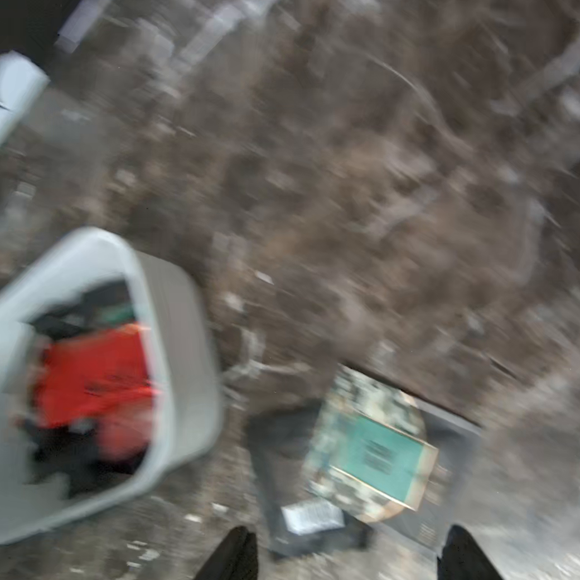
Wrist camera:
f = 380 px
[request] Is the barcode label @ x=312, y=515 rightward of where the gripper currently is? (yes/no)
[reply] No.
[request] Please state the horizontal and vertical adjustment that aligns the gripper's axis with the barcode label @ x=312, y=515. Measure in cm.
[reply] Left 2.1 cm, down 12.7 cm.
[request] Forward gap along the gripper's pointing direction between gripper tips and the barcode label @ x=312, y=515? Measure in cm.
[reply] 10.7 cm.
